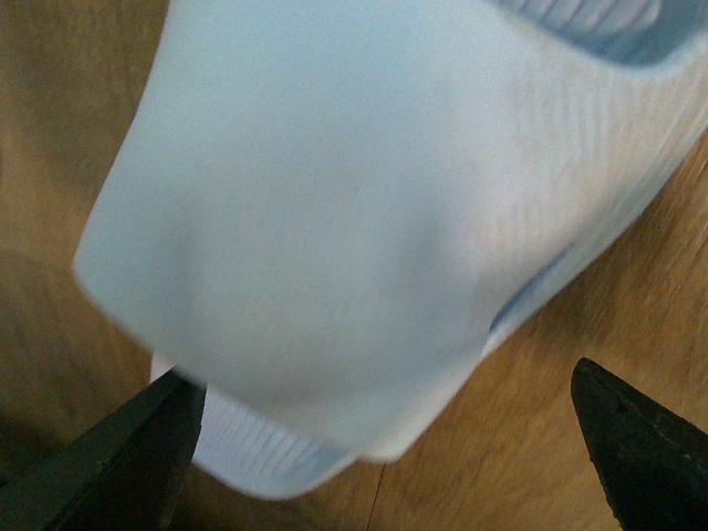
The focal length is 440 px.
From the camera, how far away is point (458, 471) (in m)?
0.154

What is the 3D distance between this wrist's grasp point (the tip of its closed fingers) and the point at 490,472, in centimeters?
7.7

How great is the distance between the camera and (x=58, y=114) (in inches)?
5.81

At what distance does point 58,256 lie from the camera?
0.185 meters

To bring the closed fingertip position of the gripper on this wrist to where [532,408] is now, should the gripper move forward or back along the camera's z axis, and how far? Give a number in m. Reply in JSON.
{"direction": "forward", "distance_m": 0.029}

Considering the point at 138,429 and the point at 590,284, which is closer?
the point at 138,429

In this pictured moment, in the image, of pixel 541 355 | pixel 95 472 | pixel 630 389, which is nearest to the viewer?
pixel 95 472

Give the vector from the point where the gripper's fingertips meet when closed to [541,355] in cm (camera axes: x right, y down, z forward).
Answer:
(4.2, 0.0, 1.8)

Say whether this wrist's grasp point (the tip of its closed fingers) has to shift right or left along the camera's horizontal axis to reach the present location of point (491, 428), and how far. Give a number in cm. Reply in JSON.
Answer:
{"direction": "right", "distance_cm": 3.5}

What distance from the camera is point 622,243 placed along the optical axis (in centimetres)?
9.9

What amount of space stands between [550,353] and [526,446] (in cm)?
3.9

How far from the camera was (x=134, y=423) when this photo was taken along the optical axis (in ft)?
0.240

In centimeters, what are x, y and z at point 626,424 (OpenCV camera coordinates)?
(5.1, 2.9, 8.1)

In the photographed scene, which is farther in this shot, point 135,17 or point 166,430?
point 135,17

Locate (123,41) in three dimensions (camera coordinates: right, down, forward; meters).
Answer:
(-0.066, -0.066, 0.125)

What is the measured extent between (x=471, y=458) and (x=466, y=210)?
0.102 m

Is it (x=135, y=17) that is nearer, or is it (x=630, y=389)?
(x=630, y=389)

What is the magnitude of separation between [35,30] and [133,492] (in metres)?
0.143

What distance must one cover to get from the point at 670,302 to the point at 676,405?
29 millimetres

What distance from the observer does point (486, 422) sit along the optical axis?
0.452 ft

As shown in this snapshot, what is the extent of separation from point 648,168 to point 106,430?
111 mm

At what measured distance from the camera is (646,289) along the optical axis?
4.06 inches

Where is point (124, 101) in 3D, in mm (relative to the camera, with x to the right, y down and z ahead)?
(-70, -52, 134)

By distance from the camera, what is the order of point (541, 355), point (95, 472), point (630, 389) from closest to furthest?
point (95, 472) < point (630, 389) < point (541, 355)

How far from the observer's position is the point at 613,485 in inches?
3.37

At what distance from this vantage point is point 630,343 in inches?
4.31

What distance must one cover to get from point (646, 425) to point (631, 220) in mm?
44
